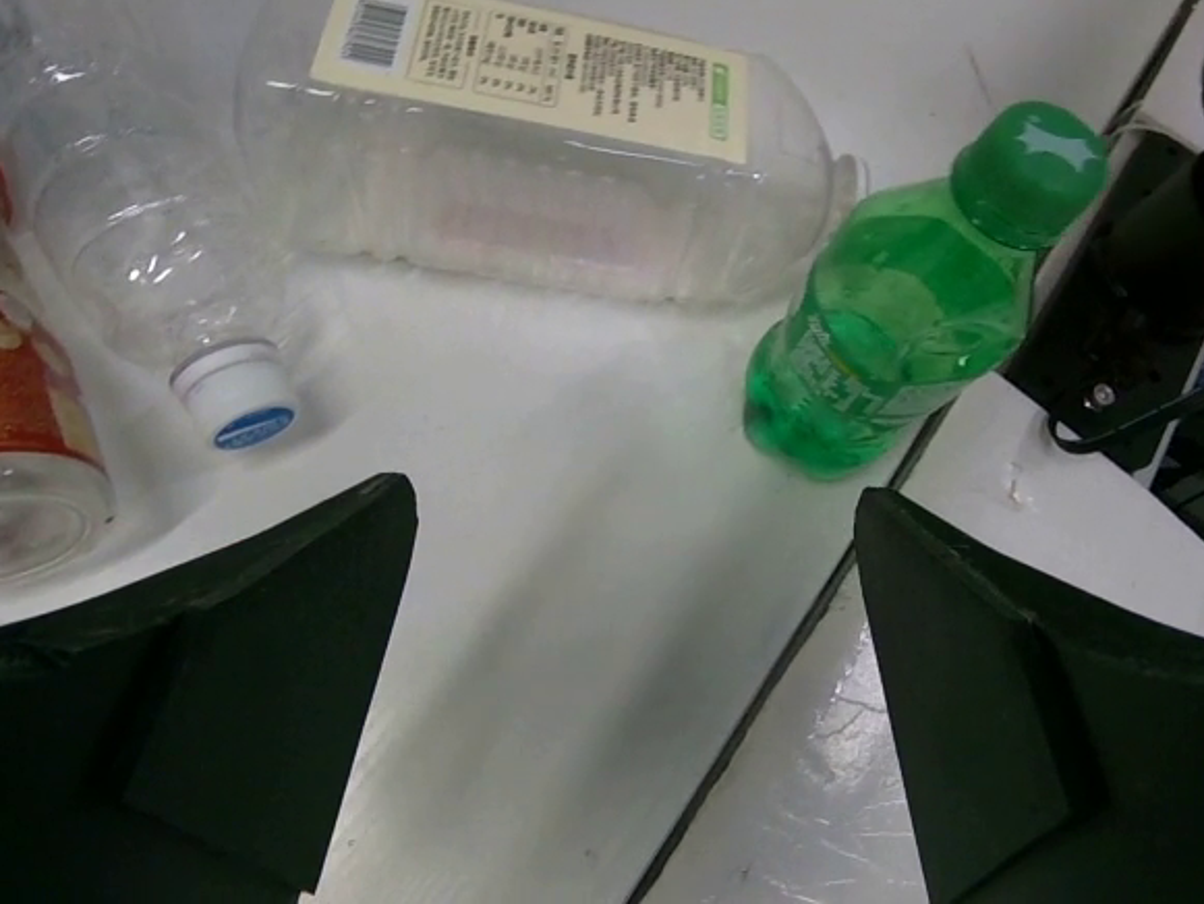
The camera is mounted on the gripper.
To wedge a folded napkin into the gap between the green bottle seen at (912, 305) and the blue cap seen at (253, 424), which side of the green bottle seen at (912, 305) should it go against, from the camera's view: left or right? left
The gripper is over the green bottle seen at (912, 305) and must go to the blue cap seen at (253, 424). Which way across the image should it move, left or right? left
